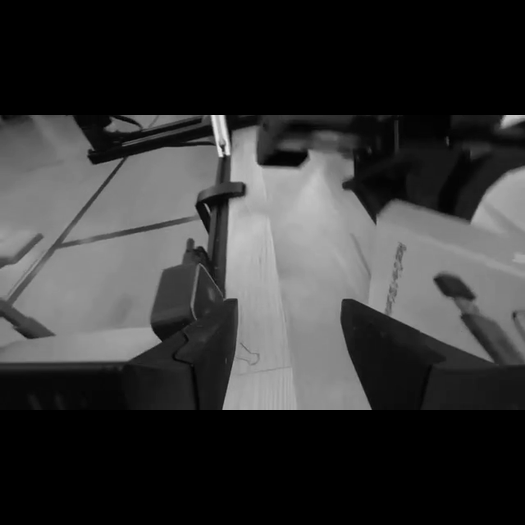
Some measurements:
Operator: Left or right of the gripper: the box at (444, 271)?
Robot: right
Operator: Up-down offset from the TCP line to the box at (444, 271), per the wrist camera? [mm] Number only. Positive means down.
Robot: -17
